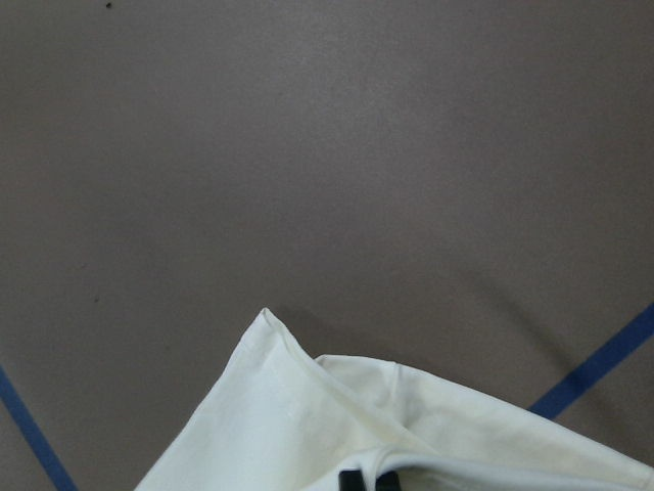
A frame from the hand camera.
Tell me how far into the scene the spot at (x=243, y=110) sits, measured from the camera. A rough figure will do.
Around 0.26 m.

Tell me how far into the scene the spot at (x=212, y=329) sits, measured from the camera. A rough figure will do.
Around 0.25 m.

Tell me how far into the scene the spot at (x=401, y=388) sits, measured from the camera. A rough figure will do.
Around 0.22 m.

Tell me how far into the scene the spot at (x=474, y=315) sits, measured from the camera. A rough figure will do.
Around 0.22 m.

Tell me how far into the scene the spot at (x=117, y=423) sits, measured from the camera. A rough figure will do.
Around 0.25 m.

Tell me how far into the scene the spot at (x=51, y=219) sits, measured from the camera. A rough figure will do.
Around 0.28 m.

